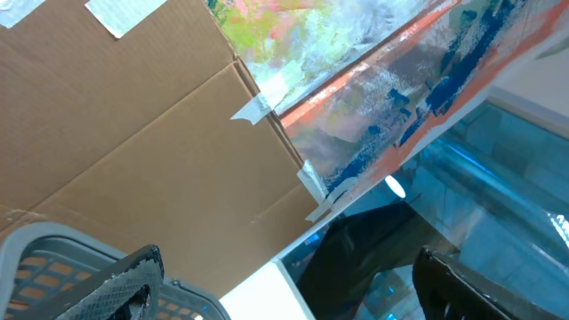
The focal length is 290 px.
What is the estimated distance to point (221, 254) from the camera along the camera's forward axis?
76.1 centimetres

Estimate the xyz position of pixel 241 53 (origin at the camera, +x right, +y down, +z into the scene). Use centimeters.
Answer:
(-7.4, -17.5, 47.3)

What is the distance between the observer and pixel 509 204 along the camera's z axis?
2.247 meters

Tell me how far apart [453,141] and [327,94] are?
2336 millimetres

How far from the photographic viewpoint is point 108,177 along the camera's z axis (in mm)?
478

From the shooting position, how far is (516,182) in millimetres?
2104

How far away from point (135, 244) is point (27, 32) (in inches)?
16.40

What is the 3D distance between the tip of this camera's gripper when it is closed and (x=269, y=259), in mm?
849

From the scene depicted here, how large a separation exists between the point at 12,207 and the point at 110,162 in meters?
0.149

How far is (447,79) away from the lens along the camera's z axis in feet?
2.627

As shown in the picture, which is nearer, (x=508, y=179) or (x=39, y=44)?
(x=39, y=44)

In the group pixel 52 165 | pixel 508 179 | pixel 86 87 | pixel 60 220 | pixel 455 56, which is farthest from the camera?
pixel 508 179

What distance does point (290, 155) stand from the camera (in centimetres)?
66.6

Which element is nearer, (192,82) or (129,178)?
(192,82)

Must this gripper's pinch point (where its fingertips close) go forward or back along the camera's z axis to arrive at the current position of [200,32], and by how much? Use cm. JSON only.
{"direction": "forward", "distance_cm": 32.2}

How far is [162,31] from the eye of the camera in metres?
0.392

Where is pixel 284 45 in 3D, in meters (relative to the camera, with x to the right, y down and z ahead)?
(-0.005, -0.199, 0.502)

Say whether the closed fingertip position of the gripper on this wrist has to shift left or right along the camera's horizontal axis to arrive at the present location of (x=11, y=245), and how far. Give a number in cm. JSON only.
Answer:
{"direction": "left", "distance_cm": 27.7}

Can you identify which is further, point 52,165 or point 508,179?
point 508,179

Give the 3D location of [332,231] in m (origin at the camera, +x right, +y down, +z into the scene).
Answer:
(0.159, 0.249, 1.009)

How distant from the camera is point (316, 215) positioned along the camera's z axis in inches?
34.50

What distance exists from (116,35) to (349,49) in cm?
40.9

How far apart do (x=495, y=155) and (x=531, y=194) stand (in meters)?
0.350

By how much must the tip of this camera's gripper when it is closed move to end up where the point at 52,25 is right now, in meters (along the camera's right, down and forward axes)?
(-0.271, -0.190, 0.236)

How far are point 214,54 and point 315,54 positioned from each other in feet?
0.641

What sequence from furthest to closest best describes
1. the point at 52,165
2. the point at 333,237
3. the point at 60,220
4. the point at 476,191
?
1. the point at 476,191
2. the point at 333,237
3. the point at 60,220
4. the point at 52,165

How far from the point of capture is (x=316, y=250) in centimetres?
98.1
